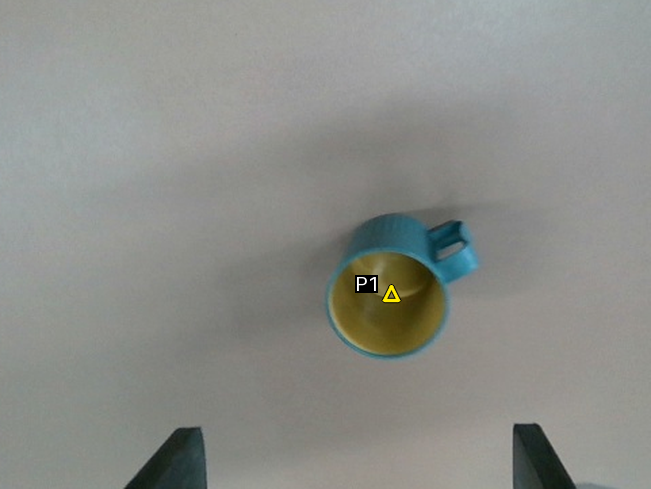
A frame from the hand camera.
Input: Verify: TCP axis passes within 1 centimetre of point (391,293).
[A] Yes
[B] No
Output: B
